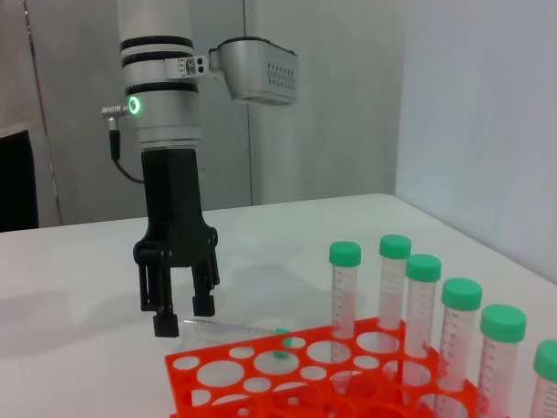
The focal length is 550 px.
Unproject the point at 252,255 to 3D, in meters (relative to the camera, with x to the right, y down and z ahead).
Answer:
(-0.031, 0.057, 0.679)

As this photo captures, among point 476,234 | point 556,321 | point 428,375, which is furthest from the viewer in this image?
point 476,234

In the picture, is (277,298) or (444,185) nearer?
(277,298)

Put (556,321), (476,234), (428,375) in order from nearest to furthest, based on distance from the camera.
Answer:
(428,375) < (556,321) < (476,234)

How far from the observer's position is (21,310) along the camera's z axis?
550 millimetres

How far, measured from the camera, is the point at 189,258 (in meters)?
0.418

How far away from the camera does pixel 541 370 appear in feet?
0.777

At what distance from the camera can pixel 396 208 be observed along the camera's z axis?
852mm

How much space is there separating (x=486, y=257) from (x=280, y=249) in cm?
24.8

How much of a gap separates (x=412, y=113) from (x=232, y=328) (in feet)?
1.631

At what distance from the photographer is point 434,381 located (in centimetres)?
32.6

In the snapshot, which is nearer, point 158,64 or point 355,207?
point 158,64

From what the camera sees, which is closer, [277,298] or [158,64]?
[158,64]

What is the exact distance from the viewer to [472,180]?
2.353 ft

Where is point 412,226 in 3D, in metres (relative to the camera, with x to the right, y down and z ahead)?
(0.187, 0.025, 0.770)

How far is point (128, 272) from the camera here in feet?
2.073

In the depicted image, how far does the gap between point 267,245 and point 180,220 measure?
31.4cm

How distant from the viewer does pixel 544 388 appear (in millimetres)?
239

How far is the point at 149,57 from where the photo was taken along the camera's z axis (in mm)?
380

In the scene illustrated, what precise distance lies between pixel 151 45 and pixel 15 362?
0.940 ft

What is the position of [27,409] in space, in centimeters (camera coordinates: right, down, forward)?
(-18.3, 14.6, 40.9)

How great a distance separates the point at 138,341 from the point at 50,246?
279 millimetres

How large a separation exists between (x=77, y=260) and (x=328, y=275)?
0.300 metres
